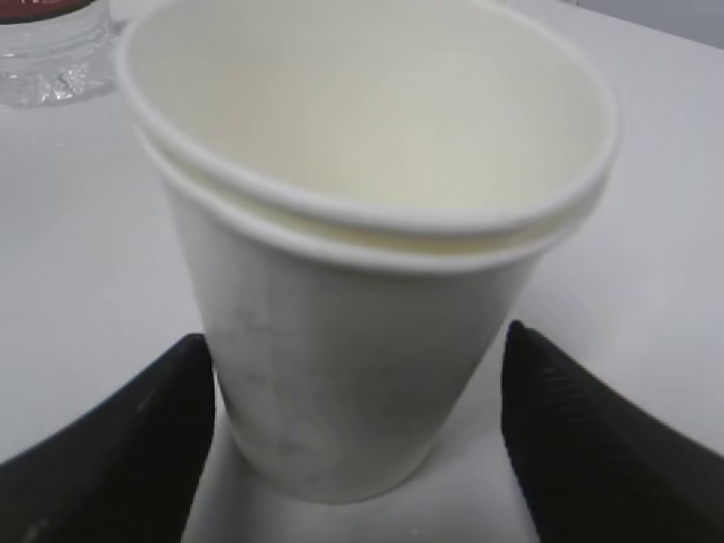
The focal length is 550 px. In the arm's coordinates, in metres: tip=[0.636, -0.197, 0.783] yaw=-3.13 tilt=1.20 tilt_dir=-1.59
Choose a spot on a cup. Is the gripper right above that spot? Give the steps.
Cup: pixel (363, 300)
Where the gripper would land: (351, 416)
Offset right in the image ≈ -0.004 m
Offset up in the image ≈ -0.021 m, ignoring height (the point only appears above the landing spot because of the viewpoint)
Image right, in the arm's axes = (cos(yaw), sin(yaw)) = (cos(-3.13), sin(-3.13)) = (-1.000, -0.012)
Image up, in the arm's axes = (-sin(yaw), cos(yaw)) = (0.012, -1.000)
Move = offset right · image right + offset up · image up = -0.004 · (-1.000, -0.012) + (-0.021) · (0.012, -1.000) = (0.004, 0.021) m
Goal = tip + move = (0.636, -0.197) + (0.004, 0.021) = (0.640, -0.176) m
Length of the move = √(0.004² + 0.021²) = 0.021 m
Lined up (within 0.02 m)? 0.021 ≥ 0.02, so no
